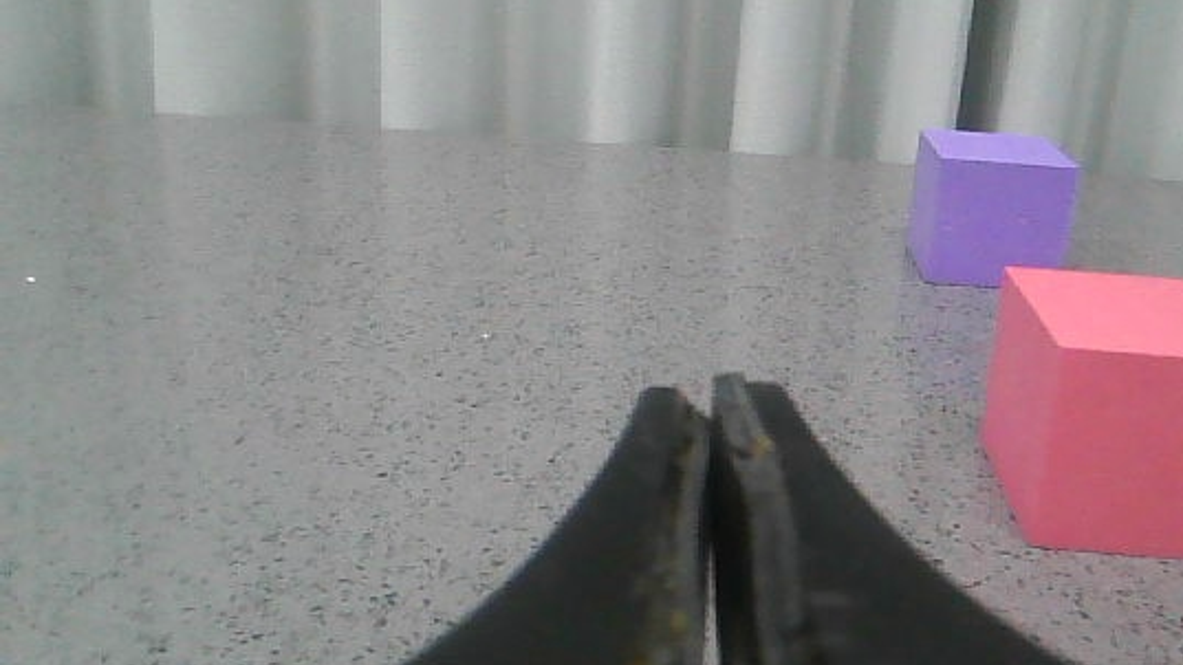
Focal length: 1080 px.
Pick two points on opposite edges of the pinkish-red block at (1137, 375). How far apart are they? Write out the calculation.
True size: about 8.1 cm
Edges: (1119, 551), (1148, 278)
Size in pixels = sqrt((1148 - 1119)^2 + (551 - 278)^2) = 275 px
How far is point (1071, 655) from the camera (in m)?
0.255
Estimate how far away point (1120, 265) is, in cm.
53.2
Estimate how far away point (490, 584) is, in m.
0.266
